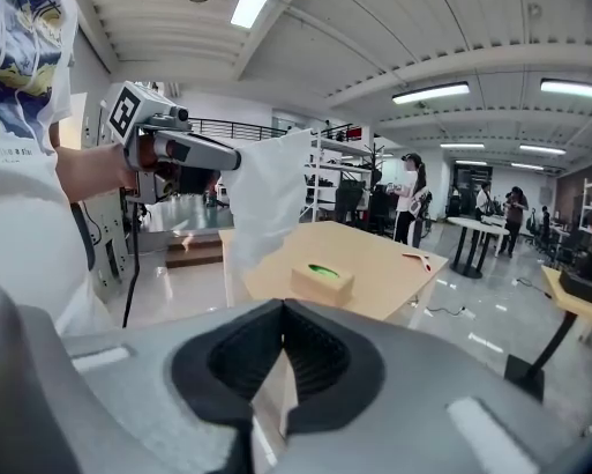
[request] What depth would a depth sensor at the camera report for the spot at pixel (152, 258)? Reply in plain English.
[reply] The spot at pixel (152, 258) sits 6.7 ft from the camera.
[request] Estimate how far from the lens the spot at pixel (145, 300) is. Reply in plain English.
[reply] Looking through the camera, the spot at pixel (145, 300) is about 4.4 ft away.
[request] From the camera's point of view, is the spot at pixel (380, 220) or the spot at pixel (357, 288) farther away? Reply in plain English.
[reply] Measured from the camera, the farther of the spot at pixel (357, 288) and the spot at pixel (380, 220) is the spot at pixel (380, 220).
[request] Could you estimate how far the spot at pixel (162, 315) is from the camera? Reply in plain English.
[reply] The spot at pixel (162, 315) sits 4.1 ft from the camera.
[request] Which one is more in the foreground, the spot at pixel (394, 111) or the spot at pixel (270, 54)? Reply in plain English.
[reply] Weighing the spot at pixel (394, 111) against the spot at pixel (270, 54) for camera distance, the nearer is the spot at pixel (270, 54).
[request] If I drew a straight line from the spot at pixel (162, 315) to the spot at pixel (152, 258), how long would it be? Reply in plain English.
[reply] A string stretched from the spot at pixel (162, 315) to the spot at pixel (152, 258) would measure 4.1 ft.
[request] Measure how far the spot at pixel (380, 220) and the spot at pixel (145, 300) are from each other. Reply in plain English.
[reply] As the crow flies, the spot at pixel (380, 220) to the spot at pixel (145, 300) is 10.9 ft.
